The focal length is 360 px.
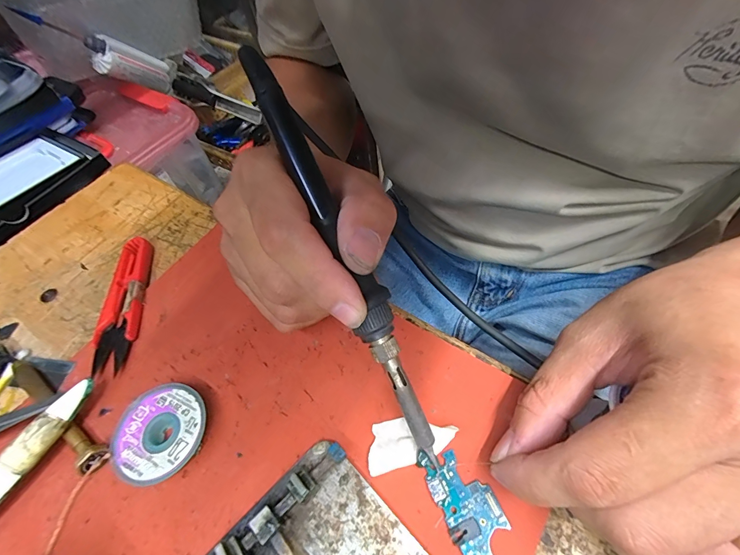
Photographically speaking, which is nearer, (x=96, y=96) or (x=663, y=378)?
(x=663, y=378)

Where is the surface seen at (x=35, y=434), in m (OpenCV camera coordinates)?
(-0.157, 0.074, 0.167)

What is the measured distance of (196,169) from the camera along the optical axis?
1.486 feet

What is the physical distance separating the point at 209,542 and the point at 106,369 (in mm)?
114

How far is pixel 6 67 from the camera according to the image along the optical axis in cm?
37.9

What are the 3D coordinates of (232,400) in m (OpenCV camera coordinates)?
(-0.073, 0.066, 0.190)

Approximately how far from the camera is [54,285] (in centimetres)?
25.0

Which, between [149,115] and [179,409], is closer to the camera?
[179,409]

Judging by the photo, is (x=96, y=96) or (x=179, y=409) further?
(x=96, y=96)

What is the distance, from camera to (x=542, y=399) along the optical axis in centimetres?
14.9

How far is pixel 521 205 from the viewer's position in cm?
28.6

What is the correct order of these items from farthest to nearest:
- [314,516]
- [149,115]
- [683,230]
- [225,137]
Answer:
[225,137] → [149,115] → [683,230] → [314,516]

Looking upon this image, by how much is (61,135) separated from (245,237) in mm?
379

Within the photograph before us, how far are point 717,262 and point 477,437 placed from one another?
0.421 feet

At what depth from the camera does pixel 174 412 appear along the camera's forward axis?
178 mm

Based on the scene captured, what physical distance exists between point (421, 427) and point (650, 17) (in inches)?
8.51

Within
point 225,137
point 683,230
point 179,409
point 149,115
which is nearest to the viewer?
point 179,409

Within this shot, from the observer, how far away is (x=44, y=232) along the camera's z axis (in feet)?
0.917

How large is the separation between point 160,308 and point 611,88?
0.295m

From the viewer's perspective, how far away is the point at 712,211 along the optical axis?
307 millimetres

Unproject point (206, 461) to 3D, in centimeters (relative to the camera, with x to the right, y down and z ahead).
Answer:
(-8.0, 9.0, 17.5)

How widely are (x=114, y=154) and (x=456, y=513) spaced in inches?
18.07

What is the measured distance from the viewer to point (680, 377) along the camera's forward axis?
0.359 ft
